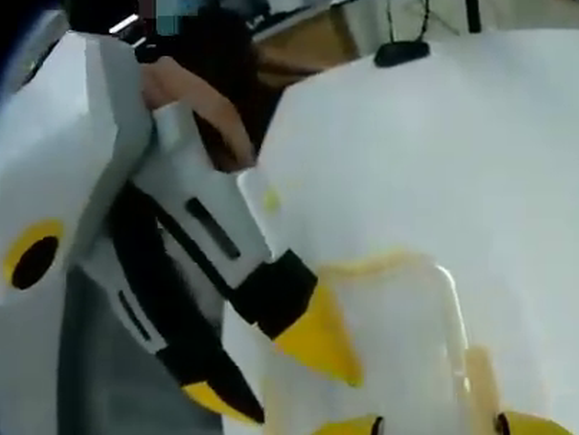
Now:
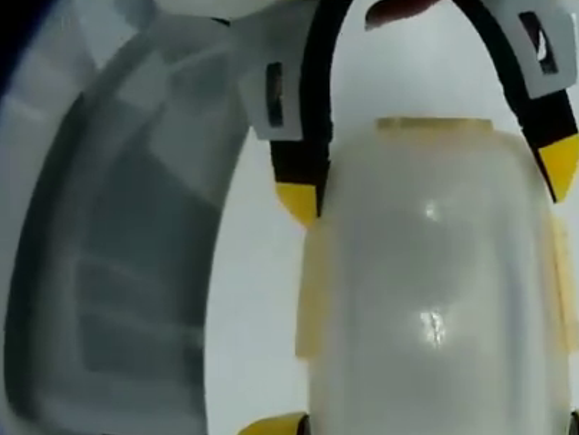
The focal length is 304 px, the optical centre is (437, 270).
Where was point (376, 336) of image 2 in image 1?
out of view
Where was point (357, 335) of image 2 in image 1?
out of view
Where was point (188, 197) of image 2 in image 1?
hidden
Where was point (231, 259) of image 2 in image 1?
hidden
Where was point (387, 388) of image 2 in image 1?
out of view
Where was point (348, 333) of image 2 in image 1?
out of view
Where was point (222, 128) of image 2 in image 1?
hidden
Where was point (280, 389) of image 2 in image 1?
out of view
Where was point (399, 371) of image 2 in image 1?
out of view
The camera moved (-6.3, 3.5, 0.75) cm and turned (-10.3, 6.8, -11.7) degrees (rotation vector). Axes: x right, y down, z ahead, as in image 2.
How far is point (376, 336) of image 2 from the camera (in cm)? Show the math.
Match in image 1: out of view, so can't triangulate
Estimated depth ≈ 14.3 cm
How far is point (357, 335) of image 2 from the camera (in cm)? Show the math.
Match in image 1: out of view, so can't triangulate
Estimated depth ≈ 14.4 cm
